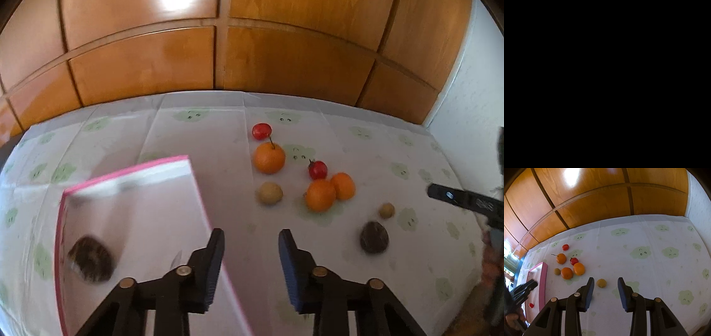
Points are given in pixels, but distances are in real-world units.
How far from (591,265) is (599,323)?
0.169 meters

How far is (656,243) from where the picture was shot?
21.9 centimetres

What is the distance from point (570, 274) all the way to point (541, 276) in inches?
6.10

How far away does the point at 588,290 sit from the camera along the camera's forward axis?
0.082 metres

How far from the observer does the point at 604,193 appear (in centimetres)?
26.2

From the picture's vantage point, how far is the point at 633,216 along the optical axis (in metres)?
0.322

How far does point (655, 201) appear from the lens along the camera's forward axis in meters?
0.257

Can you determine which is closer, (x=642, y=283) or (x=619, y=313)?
(x=619, y=313)

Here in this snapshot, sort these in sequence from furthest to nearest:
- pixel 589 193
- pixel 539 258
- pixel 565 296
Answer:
1. pixel 539 258
2. pixel 589 193
3. pixel 565 296

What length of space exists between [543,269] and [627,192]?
49.3 centimetres

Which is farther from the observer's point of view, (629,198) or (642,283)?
(629,198)

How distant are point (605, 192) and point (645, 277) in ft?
1.176

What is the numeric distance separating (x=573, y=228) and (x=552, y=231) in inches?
7.57

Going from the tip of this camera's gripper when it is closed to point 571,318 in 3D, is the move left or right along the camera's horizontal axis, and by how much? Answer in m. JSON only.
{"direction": "left", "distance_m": 0.027}

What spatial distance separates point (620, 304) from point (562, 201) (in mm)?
477

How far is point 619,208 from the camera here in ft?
1.065

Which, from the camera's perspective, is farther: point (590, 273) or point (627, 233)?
point (627, 233)

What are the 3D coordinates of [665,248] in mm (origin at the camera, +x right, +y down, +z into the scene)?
(193, -33, 202)

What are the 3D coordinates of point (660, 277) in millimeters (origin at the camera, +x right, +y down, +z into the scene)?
(142, 50, 167)

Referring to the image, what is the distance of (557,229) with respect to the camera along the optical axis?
0.425 meters

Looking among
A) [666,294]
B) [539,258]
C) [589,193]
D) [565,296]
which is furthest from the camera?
[539,258]

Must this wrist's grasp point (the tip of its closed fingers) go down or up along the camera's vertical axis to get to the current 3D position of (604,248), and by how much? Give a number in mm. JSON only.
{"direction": "up", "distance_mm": 67}

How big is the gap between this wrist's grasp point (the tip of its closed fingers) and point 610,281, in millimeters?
76

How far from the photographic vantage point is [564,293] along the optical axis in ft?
0.688

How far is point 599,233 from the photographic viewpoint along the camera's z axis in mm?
311

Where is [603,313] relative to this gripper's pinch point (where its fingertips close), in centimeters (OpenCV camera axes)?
(-0.6, 9.7, 2.9)

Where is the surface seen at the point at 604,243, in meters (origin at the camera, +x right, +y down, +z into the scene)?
(-0.004, -0.053, 0.275)
